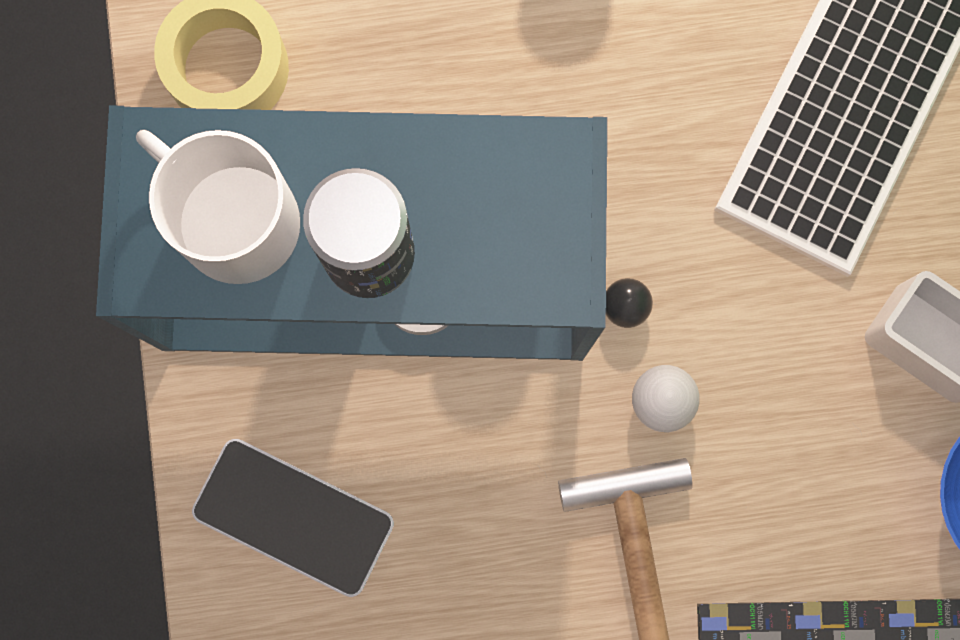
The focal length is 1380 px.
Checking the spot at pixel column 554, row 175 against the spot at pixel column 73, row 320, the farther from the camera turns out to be the spot at pixel column 73, row 320.
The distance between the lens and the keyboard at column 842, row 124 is 1.214 meters.
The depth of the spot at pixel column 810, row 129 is 1.210 meters.
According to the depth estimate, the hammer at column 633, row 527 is 1.153 meters from the camera.
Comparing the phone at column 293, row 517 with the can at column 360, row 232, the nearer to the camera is the can.
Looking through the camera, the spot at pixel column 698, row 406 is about 1.159 meters away.
